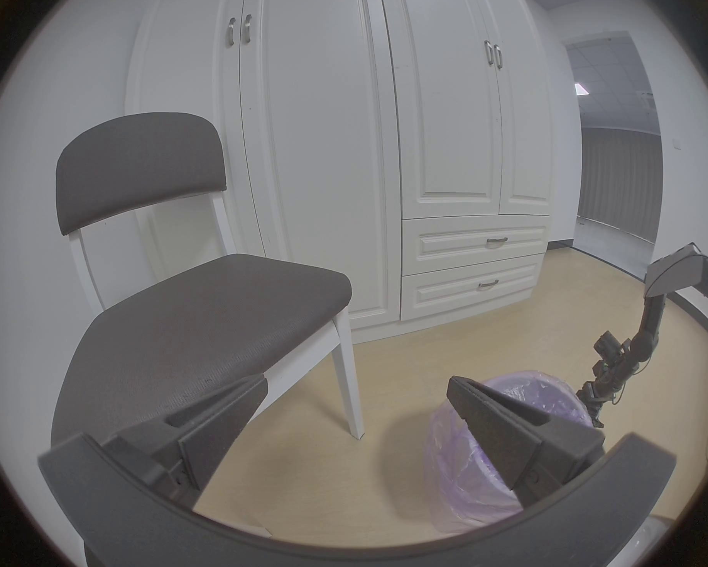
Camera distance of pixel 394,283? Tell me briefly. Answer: 64.7 cm from the camera.
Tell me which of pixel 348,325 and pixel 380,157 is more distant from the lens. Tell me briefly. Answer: Pixel 380,157, by depth.
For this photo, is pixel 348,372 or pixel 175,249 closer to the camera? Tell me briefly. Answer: That would be pixel 348,372.
